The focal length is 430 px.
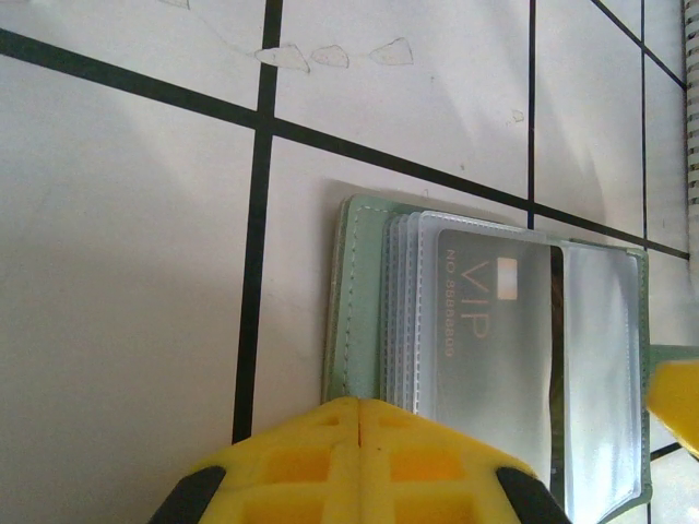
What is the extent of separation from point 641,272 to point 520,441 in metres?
0.10

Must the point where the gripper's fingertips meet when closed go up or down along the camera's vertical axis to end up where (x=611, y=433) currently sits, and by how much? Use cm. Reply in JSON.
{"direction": "down", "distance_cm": 2.4}

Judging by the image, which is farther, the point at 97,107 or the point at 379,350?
the point at 379,350

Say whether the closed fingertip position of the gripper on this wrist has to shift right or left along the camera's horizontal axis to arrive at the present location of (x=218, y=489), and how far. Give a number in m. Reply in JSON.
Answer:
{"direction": "left", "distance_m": 0.019}

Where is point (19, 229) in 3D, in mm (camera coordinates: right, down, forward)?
(-50, -5, 65)

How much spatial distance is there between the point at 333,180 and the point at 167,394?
0.06m

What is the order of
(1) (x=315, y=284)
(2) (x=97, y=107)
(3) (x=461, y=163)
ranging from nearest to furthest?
(2) (x=97, y=107), (1) (x=315, y=284), (3) (x=461, y=163)

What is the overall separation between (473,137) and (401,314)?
6.6 centimetres

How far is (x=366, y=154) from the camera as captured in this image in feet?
0.35

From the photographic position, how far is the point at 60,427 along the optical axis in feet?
0.22

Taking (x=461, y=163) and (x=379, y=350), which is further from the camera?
(x=461, y=163)

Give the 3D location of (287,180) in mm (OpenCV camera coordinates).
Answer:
(-13, -18, 92)

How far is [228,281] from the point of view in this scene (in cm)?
8.4

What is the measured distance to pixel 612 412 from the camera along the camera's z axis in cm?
14.9

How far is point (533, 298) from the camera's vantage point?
0.391ft

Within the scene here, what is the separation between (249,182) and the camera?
0.09 meters

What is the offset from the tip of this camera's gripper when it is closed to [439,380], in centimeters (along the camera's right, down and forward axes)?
(1.9, -0.8, 0.4)

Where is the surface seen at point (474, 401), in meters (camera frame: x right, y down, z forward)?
(0.031, 0.033, 0.104)

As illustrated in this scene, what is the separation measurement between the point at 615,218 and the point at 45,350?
0.678 feet

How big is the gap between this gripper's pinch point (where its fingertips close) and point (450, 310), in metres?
0.03

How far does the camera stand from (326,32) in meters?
0.10

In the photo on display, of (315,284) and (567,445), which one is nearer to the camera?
(315,284)

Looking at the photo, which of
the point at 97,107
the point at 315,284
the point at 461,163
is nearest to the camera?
the point at 97,107

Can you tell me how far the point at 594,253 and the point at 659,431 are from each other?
12.2 cm

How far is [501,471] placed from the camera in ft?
0.21

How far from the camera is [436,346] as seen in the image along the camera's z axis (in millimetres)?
97

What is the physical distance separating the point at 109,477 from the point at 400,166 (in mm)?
90
